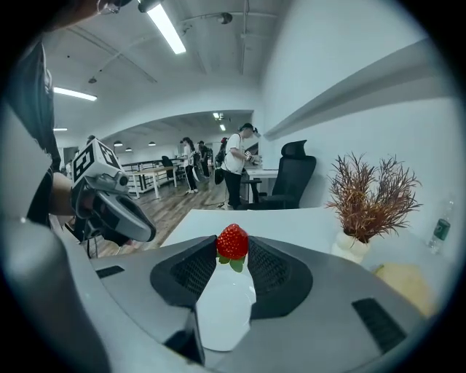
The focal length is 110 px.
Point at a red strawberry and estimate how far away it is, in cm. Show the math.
Position in the image: (231, 242)
Opposite edges: (221, 232), (244, 255)
Apparent span = √((244 − 221)² + (255 − 232)²) = 33 px
Real span ≈ 3.4 cm
Distance from the camera = focal length × real span ÷ apparent span = 110 × 3.4 ÷ 33 = 11.3 cm
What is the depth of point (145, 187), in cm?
292.7
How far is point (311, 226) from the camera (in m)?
0.345
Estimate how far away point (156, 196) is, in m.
2.556
